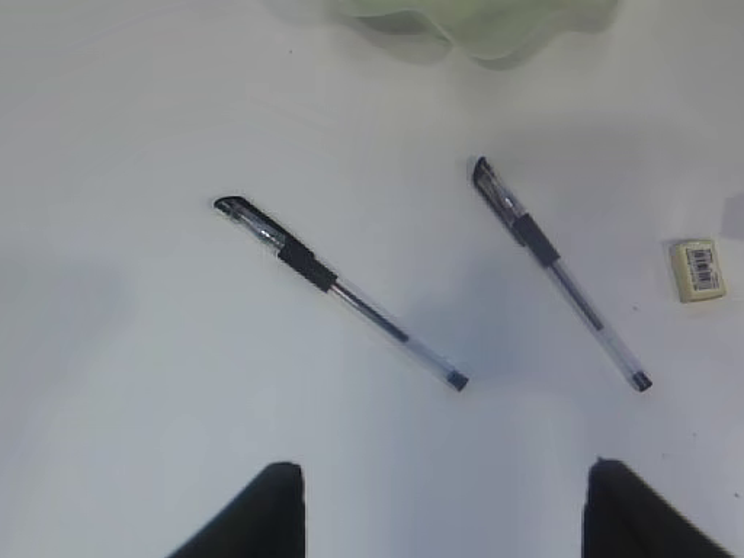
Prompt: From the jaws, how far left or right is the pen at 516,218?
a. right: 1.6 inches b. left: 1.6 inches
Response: a. right: 1.6 inches

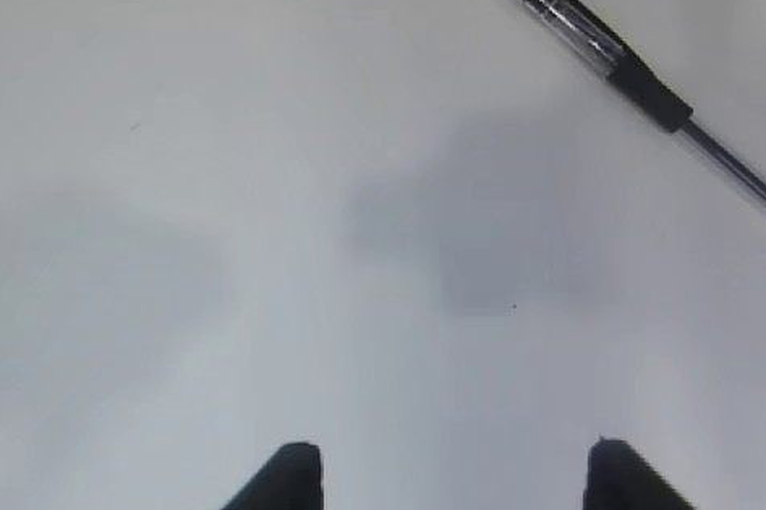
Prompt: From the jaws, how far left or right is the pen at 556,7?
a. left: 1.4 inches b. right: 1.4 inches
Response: b. right: 1.4 inches

